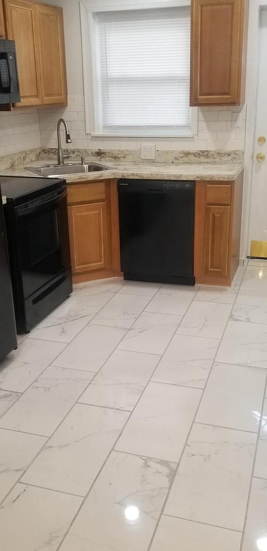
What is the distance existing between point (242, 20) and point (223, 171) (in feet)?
3.44

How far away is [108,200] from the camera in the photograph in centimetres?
423

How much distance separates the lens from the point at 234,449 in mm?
2280

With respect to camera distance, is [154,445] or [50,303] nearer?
[154,445]

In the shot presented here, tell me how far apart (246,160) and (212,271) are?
1.03 meters

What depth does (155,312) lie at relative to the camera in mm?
3770

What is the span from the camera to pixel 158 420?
2508 millimetres

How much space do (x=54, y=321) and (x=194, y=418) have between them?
1.45 meters

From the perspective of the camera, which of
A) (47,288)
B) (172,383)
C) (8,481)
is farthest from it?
(47,288)

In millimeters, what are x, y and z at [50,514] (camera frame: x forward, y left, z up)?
(1932, 306, -879)

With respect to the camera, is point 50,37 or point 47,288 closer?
point 47,288

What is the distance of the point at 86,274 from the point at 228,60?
195cm

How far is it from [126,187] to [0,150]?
1.08 meters

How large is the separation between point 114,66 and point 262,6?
1275 millimetres

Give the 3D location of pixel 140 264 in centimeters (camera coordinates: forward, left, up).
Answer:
(429, -6, 9)

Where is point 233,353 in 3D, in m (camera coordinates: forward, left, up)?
(3.14, -0.59, -0.46)

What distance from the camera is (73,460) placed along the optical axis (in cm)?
223

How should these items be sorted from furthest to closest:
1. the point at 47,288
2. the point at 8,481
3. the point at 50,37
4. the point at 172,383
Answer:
the point at 50,37
the point at 47,288
the point at 172,383
the point at 8,481

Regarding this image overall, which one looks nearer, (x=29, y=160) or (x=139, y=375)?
(x=139, y=375)

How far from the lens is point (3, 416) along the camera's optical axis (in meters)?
2.56

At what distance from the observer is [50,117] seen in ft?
15.7

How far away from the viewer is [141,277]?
4.35m

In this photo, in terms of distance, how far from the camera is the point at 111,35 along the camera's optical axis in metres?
4.49
